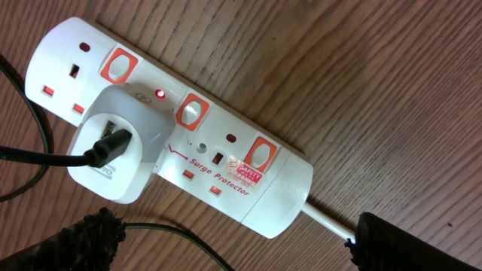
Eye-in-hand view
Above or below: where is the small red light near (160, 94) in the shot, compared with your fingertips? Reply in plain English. The small red light near (160, 94) appears above the fingertips in the shot.
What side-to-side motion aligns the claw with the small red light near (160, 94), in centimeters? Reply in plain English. Lining my fingers up with the small red light near (160, 94) takes a sideways move of 5.1 centimeters left.
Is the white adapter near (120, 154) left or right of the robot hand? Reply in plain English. With respect to the fingers, the white adapter near (120, 154) is located on the left.
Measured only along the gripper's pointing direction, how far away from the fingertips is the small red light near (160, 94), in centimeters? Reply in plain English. Projected onto the approach axis, the distance from the fingertips to the small red light near (160, 94) comes to 8.2 centimeters.
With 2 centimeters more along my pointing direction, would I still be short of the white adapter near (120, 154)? Yes.
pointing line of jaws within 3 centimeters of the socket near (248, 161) Yes.
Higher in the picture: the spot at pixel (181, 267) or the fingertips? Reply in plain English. In the picture, the fingertips appear higher than the spot at pixel (181, 267).
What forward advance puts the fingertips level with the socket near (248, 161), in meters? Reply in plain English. The socket near (248, 161) lies ahead of the gripper tips, along the gripper axis, by 0.072 meters.
